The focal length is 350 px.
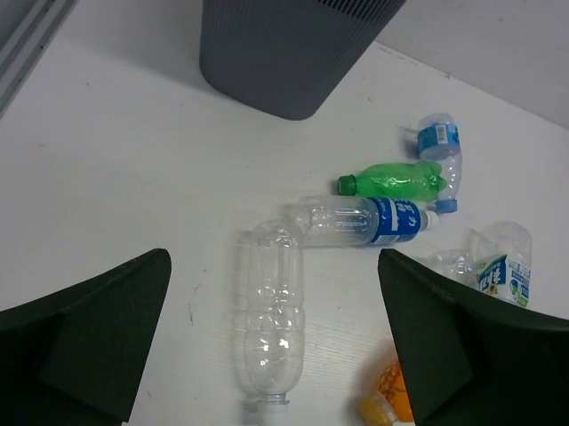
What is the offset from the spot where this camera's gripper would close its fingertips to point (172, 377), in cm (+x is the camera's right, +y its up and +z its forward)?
(-10.9, -14.5, 19.9)

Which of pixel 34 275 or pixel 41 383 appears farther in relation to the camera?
pixel 34 275

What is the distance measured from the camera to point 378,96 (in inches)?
24.57

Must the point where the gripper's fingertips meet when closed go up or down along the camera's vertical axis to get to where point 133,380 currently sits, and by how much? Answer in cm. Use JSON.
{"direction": "down", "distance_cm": 3.9}

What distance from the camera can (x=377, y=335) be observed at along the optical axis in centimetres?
44.2

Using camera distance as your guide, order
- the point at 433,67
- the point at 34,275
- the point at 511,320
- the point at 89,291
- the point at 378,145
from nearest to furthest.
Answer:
the point at 511,320
the point at 89,291
the point at 34,275
the point at 378,145
the point at 433,67

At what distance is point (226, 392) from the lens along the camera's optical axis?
14.14 inches

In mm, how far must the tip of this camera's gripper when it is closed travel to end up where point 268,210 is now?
310

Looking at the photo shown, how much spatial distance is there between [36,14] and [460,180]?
0.691m

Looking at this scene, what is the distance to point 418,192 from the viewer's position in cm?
51.3

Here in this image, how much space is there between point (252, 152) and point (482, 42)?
1.707 ft

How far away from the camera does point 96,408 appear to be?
0.094m

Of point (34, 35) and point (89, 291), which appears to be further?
point (34, 35)

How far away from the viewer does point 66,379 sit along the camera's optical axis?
0.081 meters

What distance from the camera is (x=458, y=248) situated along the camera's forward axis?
1.795ft

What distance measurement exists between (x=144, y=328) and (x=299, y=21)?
358mm

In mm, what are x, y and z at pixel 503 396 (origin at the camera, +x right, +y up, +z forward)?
(42, -35, 67)

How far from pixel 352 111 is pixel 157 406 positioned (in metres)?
0.502

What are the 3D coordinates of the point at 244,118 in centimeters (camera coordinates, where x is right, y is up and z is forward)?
(-6.1, 14.4, 50.3)

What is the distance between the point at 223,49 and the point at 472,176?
48.0 cm

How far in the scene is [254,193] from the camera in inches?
18.13

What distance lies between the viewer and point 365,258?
48.1 centimetres

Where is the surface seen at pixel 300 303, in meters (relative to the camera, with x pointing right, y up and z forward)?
(0.016, -0.097, 0.391)

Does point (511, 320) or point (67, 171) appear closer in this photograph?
point (511, 320)

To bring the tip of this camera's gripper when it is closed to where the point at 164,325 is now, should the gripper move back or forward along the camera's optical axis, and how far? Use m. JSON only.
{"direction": "forward", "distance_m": 0.214}

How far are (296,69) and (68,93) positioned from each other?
28.4 centimetres

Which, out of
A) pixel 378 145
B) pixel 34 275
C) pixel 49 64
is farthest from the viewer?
pixel 378 145
